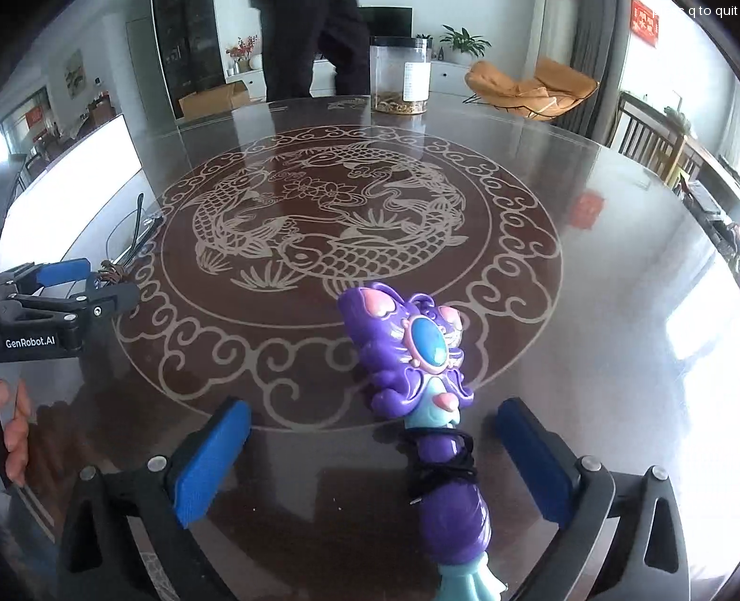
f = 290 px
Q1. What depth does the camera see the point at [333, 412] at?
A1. Depth: 12 centimetres.

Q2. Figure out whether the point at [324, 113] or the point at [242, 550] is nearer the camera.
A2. That's the point at [242, 550].

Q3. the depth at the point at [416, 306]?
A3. About 12 centimetres from the camera.

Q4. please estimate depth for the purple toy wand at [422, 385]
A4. That's 10 centimetres.

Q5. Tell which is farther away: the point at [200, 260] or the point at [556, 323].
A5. The point at [200, 260].

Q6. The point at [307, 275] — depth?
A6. I'd estimate 16 centimetres.

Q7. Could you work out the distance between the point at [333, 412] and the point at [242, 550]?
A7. About 8 centimetres apart.

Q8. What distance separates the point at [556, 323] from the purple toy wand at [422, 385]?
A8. 10 centimetres

